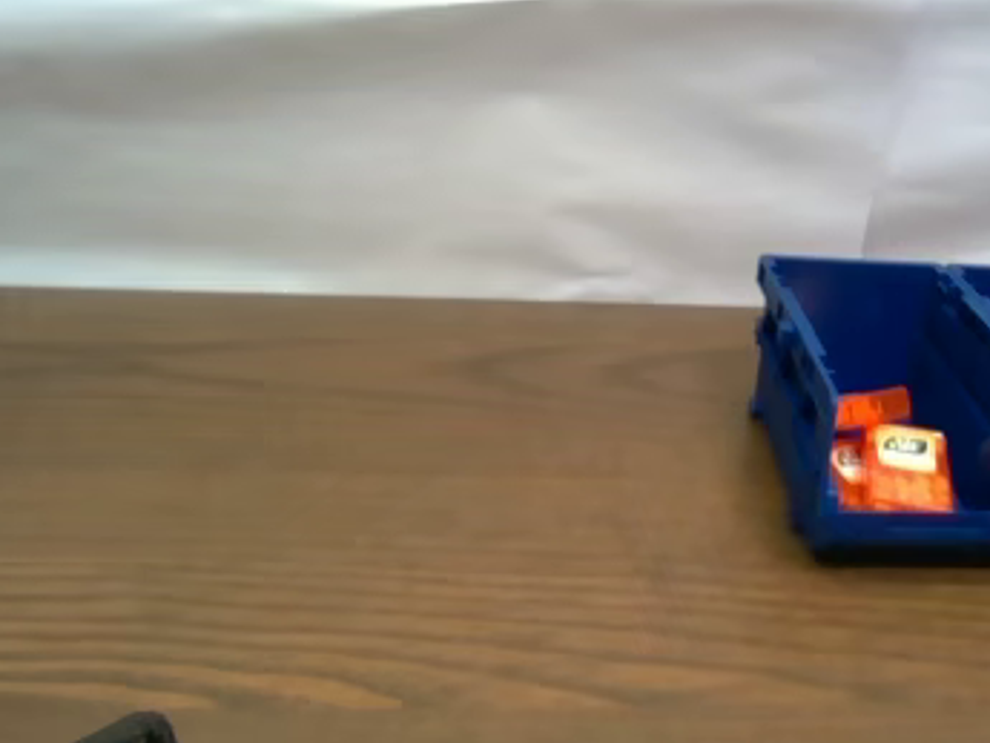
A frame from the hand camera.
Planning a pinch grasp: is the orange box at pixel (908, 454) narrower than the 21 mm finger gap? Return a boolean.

False

